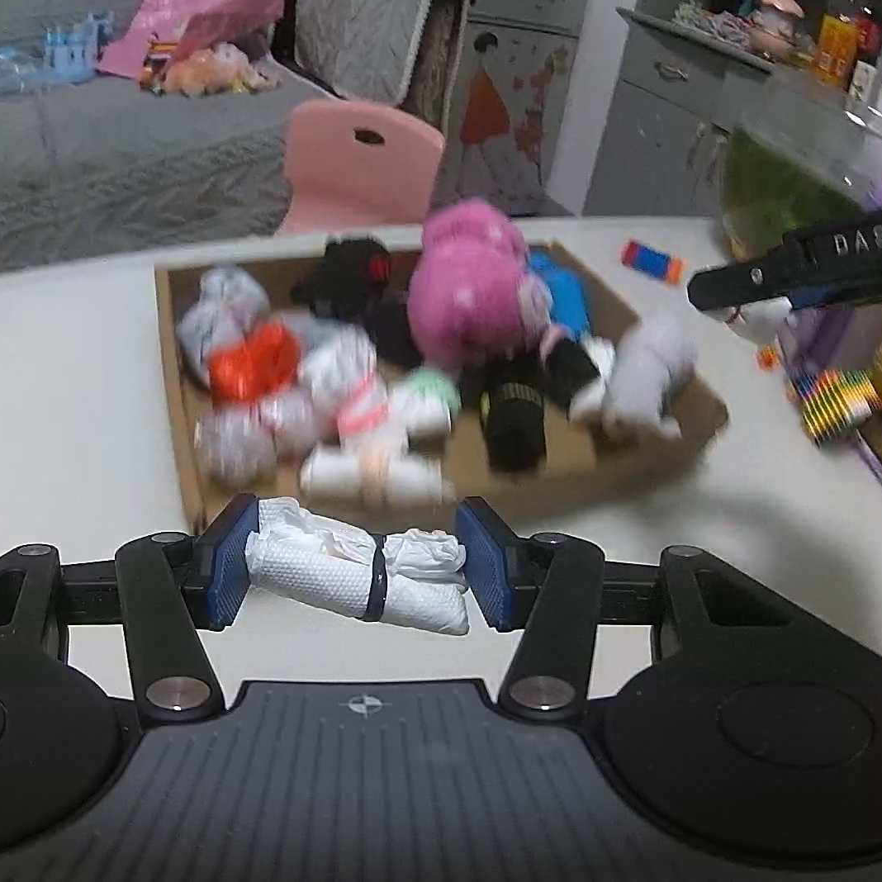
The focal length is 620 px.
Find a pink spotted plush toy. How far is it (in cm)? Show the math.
Pixel: (478, 305)
Edges: (407, 303), (526, 265)
Span in pixels = sqrt((526 - 407)^2 + (303 - 265)^2) = 125 px
Actual span ≈ 7.3 cm
Depth = focal length * actual span / span in pixels = 620 * 7.3 / 125 = 36.2 cm
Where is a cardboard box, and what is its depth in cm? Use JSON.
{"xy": [579, 473], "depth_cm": 29.7}
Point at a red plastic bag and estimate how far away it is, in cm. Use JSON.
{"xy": [234, 11], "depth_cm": 115.3}
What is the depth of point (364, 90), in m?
1.091
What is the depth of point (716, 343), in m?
0.497
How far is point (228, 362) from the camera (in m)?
0.328
